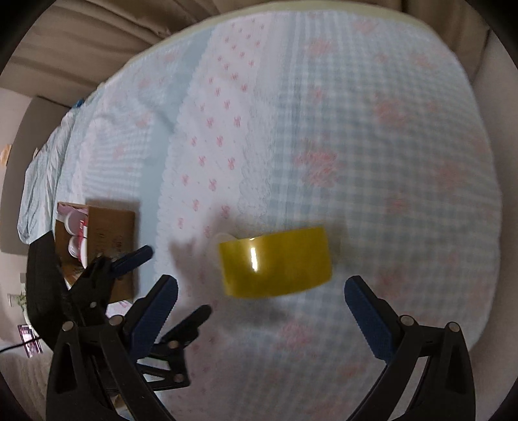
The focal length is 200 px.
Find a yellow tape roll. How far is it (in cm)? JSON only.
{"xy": [275, 262], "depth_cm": 12.0}
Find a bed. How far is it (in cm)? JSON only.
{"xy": [291, 97], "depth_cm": 20.2}
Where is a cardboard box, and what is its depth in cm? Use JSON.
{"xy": [112, 233], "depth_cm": 24.7}
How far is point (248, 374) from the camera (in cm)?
19.6
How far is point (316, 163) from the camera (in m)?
0.189
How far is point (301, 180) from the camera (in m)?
0.194
